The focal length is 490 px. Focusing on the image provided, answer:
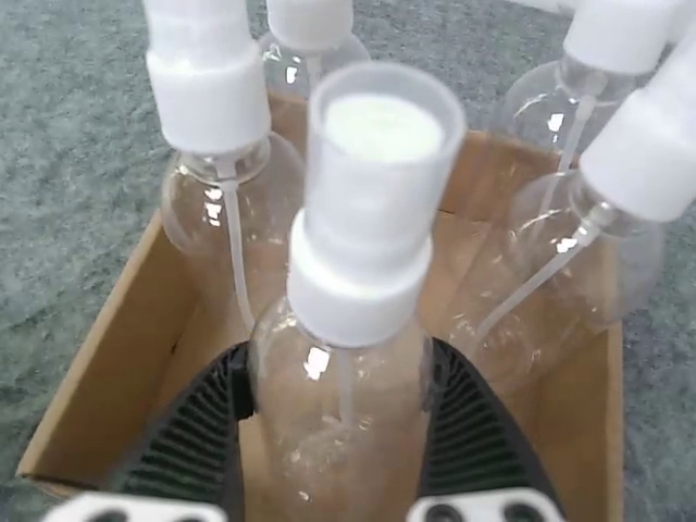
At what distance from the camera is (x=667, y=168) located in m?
0.102

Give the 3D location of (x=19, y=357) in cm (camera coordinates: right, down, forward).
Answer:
(-15.8, 4.5, 23.0)

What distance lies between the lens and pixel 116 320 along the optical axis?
6.84 inches

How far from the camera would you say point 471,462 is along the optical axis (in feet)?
0.291

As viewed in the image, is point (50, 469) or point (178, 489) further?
point (50, 469)

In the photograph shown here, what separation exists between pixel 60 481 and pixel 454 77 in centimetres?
32.0

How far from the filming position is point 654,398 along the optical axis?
0.674 feet

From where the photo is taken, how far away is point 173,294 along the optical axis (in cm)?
21.2

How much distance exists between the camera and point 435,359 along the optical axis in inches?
4.71

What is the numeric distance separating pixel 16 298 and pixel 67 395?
0.398 ft

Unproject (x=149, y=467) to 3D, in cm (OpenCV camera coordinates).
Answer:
(-3.5, 3.5, 8.4)

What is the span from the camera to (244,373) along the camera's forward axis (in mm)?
117

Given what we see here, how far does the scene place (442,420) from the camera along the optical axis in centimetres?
10.1

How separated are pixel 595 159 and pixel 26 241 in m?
0.275

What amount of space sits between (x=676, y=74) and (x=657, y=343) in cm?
15.9

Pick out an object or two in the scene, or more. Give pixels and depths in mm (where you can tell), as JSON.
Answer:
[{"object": "cardboard box", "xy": [103, 370], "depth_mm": 171}, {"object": "clear bottle", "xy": [363, 218]}]

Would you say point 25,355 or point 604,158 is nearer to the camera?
point 604,158

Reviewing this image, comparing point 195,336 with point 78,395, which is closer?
point 78,395
